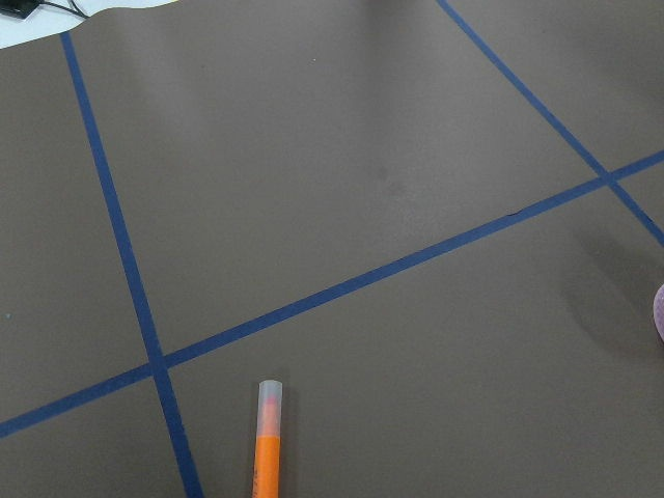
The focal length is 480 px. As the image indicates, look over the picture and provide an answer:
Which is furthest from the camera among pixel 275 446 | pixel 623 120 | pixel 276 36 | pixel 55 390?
pixel 276 36

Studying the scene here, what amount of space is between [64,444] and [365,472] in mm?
198

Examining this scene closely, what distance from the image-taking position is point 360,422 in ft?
1.058

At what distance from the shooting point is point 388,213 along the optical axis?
0.406 metres

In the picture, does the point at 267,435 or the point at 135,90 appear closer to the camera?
the point at 267,435

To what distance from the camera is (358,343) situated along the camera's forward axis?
1.145 feet

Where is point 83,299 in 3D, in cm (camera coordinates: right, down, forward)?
(-18.9, 3.7, 36.6)

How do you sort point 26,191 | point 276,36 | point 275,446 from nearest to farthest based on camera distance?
point 275,446
point 26,191
point 276,36

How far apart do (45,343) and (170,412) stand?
0.110m

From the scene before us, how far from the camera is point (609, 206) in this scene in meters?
0.411

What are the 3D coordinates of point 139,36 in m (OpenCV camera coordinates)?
(-0.206, -0.229, 0.513)

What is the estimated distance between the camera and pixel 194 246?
38.9 cm

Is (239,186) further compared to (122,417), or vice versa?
(239,186)

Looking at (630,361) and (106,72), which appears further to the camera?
(106,72)

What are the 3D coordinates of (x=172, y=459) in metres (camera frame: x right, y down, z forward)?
(-0.103, 0.135, 0.311)

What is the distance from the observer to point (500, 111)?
0.464m

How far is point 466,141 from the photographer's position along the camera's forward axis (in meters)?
0.445

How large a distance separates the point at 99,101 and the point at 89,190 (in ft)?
0.355

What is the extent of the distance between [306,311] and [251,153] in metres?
0.164

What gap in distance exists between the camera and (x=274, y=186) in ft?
1.375

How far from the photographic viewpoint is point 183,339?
1.150 ft

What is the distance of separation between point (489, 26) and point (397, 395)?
1.365 ft

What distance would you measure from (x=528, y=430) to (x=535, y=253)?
139mm
